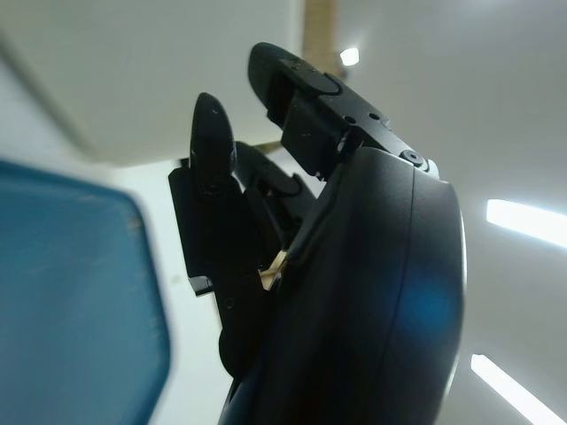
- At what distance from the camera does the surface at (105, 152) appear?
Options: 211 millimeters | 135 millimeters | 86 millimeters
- 211 millimeters
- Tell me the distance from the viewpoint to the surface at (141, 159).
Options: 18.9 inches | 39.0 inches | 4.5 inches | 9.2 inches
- 9.2 inches
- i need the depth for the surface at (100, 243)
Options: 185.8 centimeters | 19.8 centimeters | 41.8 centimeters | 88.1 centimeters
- 19.8 centimeters
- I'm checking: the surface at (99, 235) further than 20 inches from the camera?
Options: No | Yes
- No
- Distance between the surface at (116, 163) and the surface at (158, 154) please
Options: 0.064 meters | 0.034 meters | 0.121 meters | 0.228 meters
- 0.034 meters
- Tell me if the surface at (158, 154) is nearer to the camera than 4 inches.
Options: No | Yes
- No
